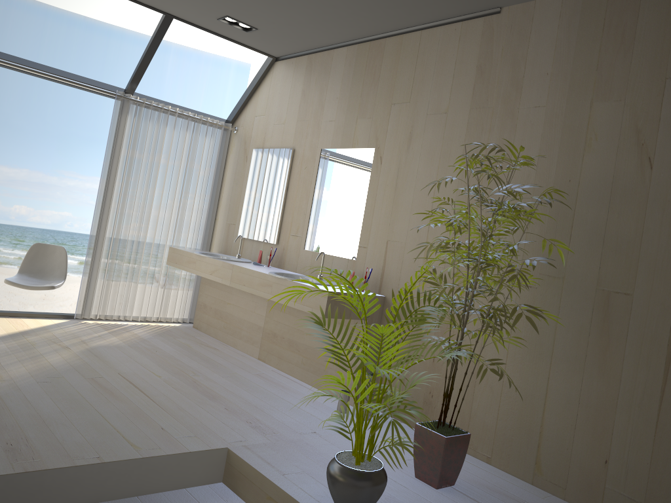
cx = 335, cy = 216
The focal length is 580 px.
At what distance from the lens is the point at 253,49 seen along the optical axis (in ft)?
17.9

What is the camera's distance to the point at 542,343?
3165 millimetres

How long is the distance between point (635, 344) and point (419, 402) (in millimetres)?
1419

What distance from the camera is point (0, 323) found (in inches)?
183

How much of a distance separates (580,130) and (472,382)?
1.59 m

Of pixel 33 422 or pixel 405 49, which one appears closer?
pixel 33 422

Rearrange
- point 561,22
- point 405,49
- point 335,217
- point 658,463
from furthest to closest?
point 335,217 → point 405,49 → point 561,22 → point 658,463

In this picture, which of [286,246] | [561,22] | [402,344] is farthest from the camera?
[286,246]

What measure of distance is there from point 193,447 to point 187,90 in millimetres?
13921

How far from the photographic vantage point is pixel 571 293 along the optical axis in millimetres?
3089

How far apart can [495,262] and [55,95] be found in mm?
14071

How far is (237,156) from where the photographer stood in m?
5.93

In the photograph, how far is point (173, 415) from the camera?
10.5 feet

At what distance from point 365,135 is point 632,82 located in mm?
1989

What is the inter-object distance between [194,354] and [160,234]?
1403 millimetres

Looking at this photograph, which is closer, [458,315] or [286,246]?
[458,315]

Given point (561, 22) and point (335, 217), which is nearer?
point (561, 22)

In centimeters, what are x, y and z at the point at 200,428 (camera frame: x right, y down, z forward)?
(-72, 113, 308)

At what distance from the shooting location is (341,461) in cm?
241

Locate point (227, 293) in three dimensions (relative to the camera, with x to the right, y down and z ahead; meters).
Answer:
(-1.01, 0.72, 5.42)

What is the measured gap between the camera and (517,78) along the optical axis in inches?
140

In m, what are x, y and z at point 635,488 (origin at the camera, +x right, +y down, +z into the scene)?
(1.40, 1.27, 2.72)

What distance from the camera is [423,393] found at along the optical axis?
371cm
